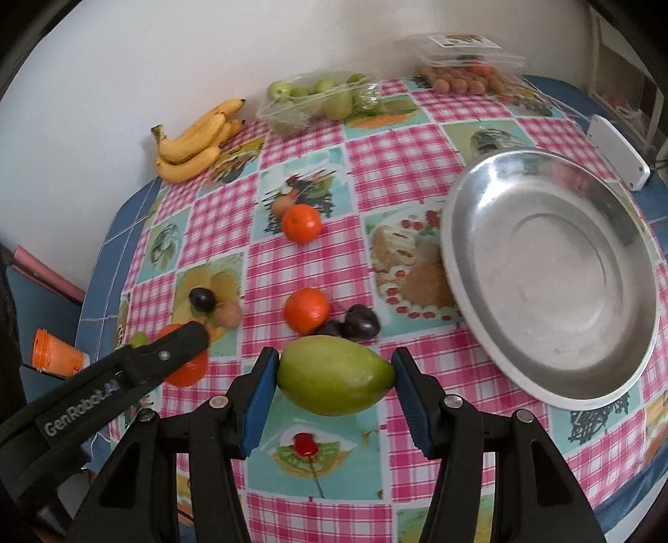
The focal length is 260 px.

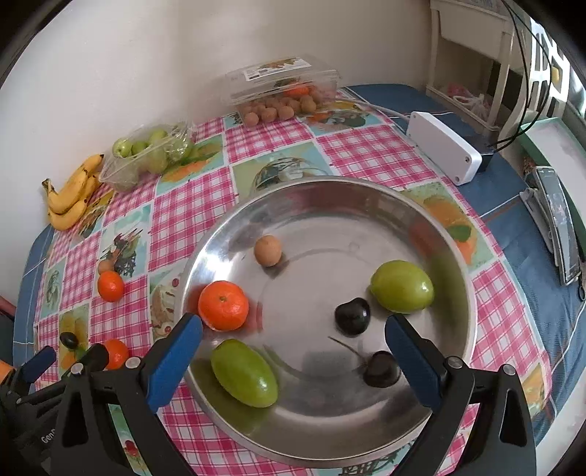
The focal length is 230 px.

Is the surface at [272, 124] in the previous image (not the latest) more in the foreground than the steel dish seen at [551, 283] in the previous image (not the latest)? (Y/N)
N
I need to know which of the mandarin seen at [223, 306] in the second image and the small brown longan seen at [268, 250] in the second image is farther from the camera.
the small brown longan
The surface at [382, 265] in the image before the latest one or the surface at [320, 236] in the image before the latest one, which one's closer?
the surface at [382, 265] in the image before the latest one
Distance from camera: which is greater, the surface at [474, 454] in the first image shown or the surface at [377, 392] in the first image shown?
the surface at [377, 392] in the first image shown
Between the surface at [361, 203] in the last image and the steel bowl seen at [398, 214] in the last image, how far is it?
36 mm
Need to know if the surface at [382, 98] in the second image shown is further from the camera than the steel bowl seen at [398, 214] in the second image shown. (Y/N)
Y
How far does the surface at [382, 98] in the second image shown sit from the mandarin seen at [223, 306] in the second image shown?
458 mm
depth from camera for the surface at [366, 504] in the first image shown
134 mm
